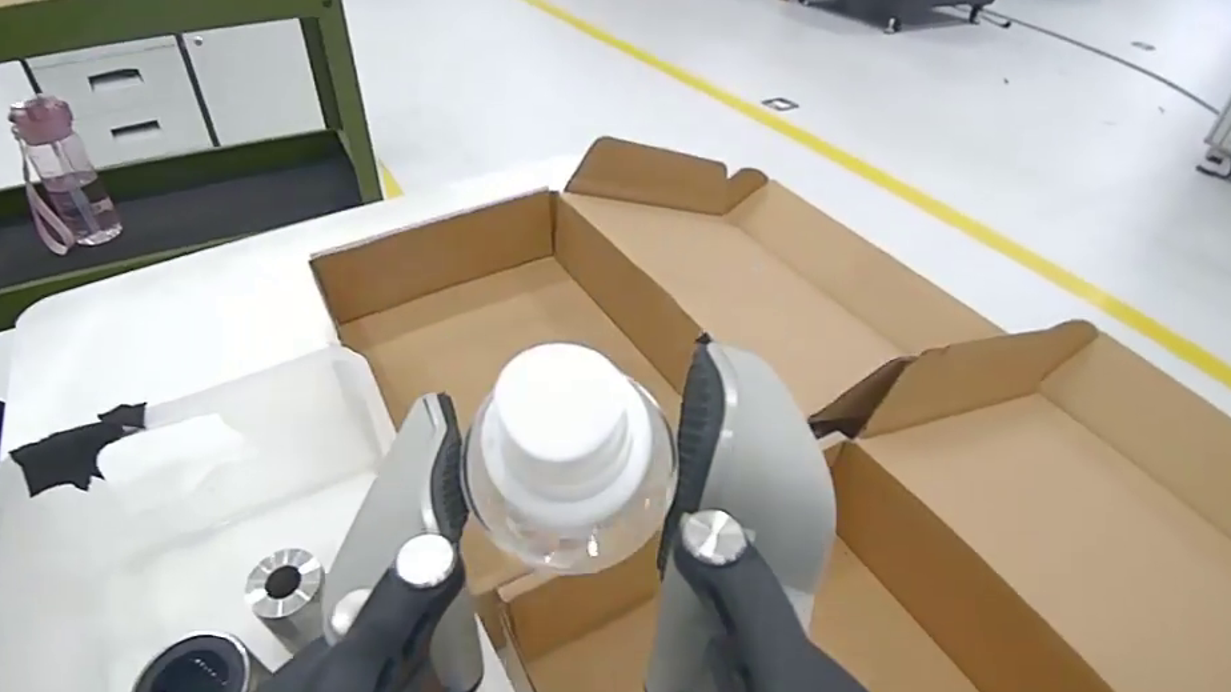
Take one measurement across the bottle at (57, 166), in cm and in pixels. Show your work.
Physical size: about 21.1 cm
Edges: (32, 98), (86, 244)
Apparent size = sqrt((86 - 32)^2 + (244 - 98)^2) = 156 px
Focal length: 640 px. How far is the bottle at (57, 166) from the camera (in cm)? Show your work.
Distance from the camera = focal length * physical size / apparent size = 640 * 21.1 / 156 = 86.6 cm
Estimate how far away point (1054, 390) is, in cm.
43.7
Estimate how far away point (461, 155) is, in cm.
203.8
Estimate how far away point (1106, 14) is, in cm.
344.5
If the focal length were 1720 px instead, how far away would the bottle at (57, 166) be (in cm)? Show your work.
Distance from the camera = focal length * physical size / apparent size = 1720 * 21.1 / 156 = 232.6 cm
